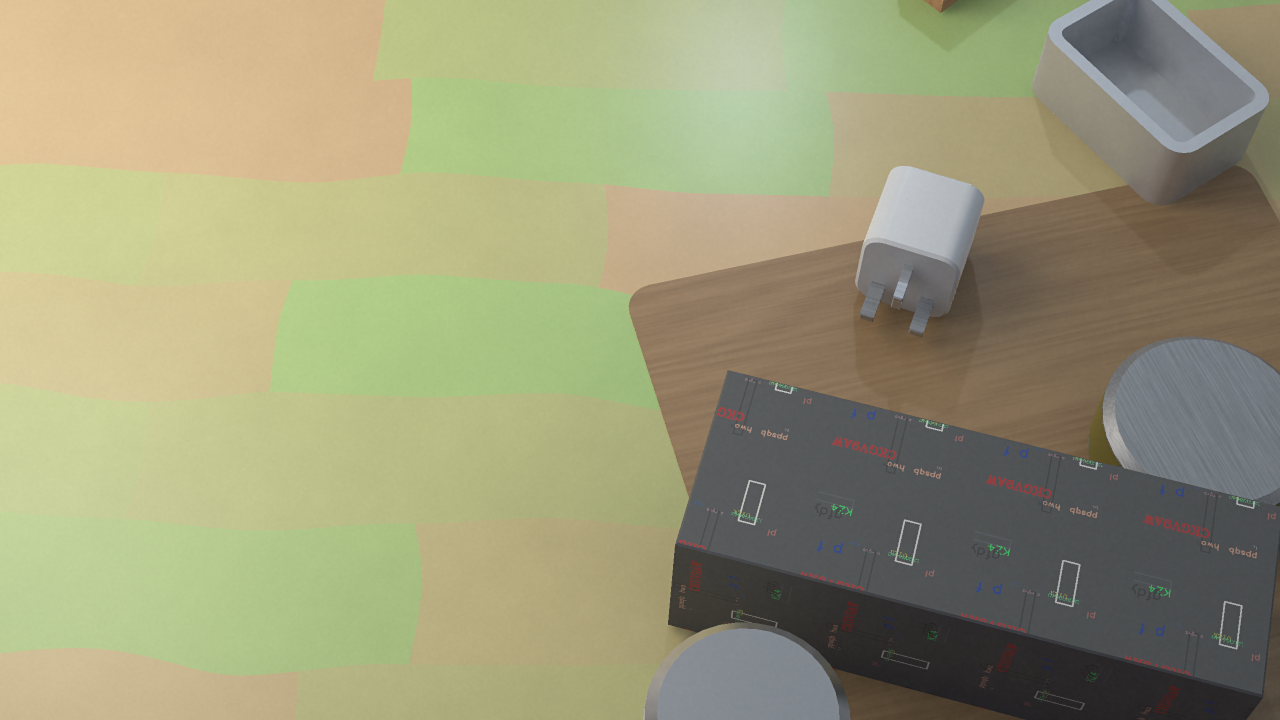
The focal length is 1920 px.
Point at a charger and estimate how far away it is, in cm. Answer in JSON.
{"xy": [917, 244], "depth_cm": 80.8}
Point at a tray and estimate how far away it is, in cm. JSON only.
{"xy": [1159, 84], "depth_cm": 91.4}
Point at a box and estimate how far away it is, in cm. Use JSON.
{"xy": [975, 562], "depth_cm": 69.9}
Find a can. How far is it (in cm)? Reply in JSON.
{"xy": [1194, 417], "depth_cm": 77.7}
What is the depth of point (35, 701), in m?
0.737
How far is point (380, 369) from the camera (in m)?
0.821
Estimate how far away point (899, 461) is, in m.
0.721
